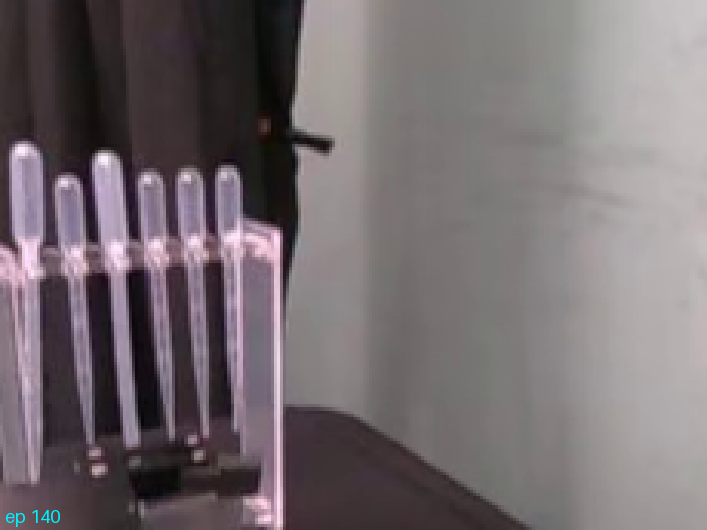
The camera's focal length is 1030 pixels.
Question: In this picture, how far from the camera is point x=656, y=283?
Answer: Around 90.0 centimeters

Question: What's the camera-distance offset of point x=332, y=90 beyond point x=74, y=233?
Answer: Around 86.1 centimeters

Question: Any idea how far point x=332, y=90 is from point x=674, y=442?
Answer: Around 72.4 centimeters

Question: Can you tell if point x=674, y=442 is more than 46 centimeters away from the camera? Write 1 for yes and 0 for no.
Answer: 1

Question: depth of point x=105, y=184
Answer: Around 56.5 centimeters

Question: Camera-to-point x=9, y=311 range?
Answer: Around 54.1 centimeters

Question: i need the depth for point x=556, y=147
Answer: Around 100.7 centimeters

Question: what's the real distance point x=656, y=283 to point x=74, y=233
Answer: Around 54.0 centimeters

